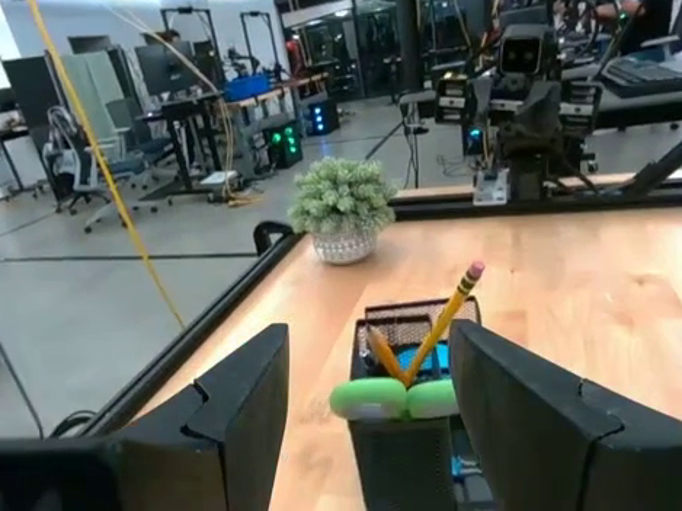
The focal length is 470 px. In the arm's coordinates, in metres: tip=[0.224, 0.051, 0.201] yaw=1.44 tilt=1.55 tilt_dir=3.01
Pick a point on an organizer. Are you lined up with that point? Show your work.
Organizer: at (403, 446)
Spot straight below the gripper: below the picture
Offset right in the picture ≈ 0.010 m
Offset up in the picture ≈ 0.081 m
Picture right, in the arm's axes = (cos(yaw), sin(yaw)) = (cos(1.44), sin(1.44)) = (0.130, 0.991)
Picture up, in the arm's axes = (-sin(yaw), cos(yaw)) = (-0.991, 0.130)
Move = offset right * picture right + offset up * picture up = 0.010 * (0.130, 0.991) + 0.081 * (-0.991, 0.130) = (-0.079, 0.020) m
Goal = tip + move = (0.224, 0.051) + (-0.079, 0.020) = (0.145, 0.071) m
Distance to move = sqrt((-0.079)^2 + 0.020^2) = 0.081 m
Lined up (within 0.02 m)? 0.081 >= 0.02, so no
